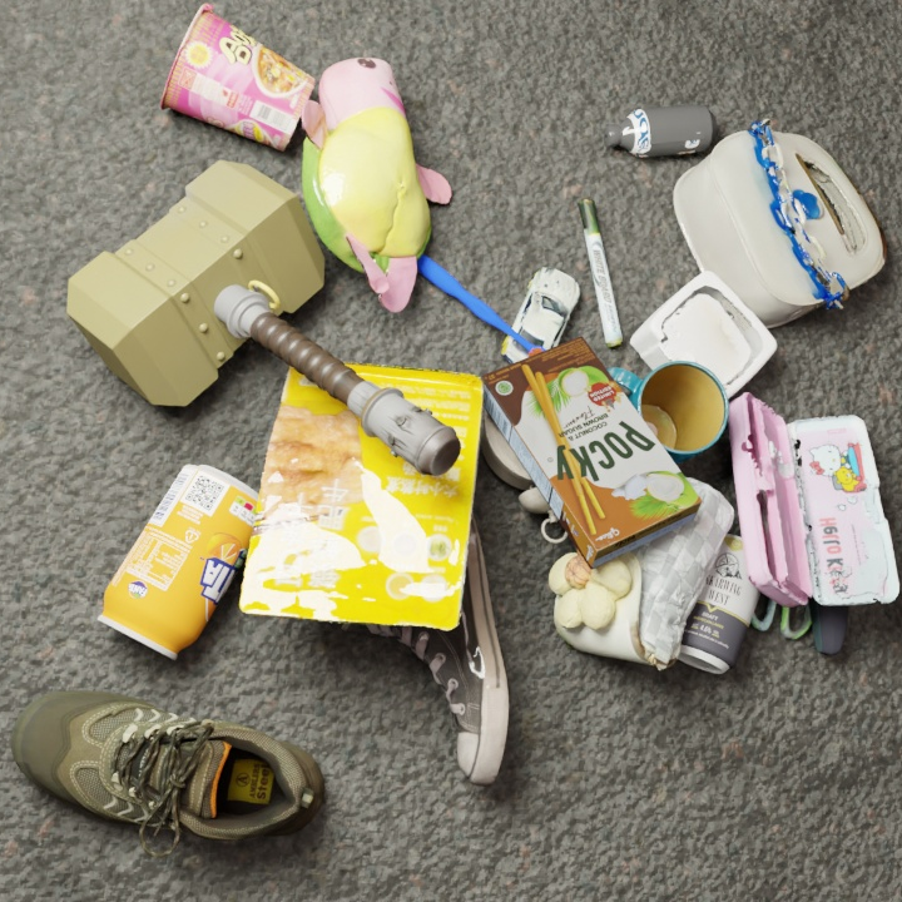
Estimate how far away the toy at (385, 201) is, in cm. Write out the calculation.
Edges: (310, 100), (409, 302)
Actual size ≈ 19.5 cm
Size in pixels = √((409 - 310)² + (302 - 100)²) = 225 px
Focal length ≈ 1150 px
Distance = focal length × actual size / size in pixels = 1150 × 19.5 / 225 = 99.7 cm
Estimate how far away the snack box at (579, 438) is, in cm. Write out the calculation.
Edges: (525, 358), (649, 542)
Actual size ≈ 18.3 cm
Size in pixels = √((649 - 525)² + (542 - 358)²) = 222 px
Distance = focal length × actual size / size in pixels = 1150 × 18.3 / 222 = 94.8 cm
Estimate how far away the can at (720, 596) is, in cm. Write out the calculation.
Edges: (740, 538), (687, 665)
Actual size ≈ 12.3 cm
Size in pixels = √((740 - 687)² + (665 - 538)²) = 138 px
Distance = focal length × actual size / size in pixels = 1150 × 12.3 / 138 = 102.5 cm
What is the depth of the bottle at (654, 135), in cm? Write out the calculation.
Edges: (606, 136), (715, 128)
Actual size ≈ 10.6 cm
Size in pixels = √((715 - 606)² + (136 - 128)²) = 109 px
Distance = focal length × actual size / size in pixels = 1150 × 10.6 / 109 = 111.8 cm
